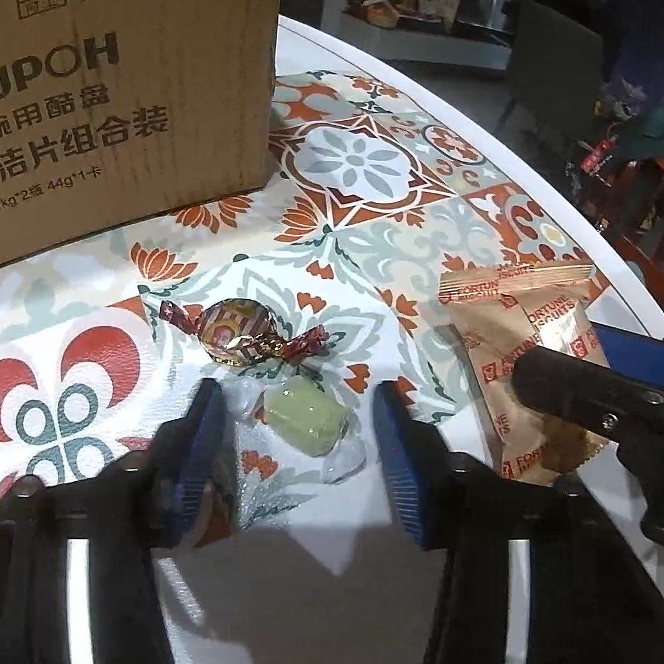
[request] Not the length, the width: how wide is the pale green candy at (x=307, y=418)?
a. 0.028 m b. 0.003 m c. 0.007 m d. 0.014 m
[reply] a. 0.028 m
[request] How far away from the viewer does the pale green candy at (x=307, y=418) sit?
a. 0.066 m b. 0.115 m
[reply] b. 0.115 m
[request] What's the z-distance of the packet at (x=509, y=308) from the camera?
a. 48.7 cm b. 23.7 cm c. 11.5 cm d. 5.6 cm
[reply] c. 11.5 cm
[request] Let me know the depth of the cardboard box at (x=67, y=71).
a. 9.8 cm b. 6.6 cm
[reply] a. 9.8 cm
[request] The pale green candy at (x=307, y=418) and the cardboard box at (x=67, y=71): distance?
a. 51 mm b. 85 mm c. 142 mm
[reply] c. 142 mm
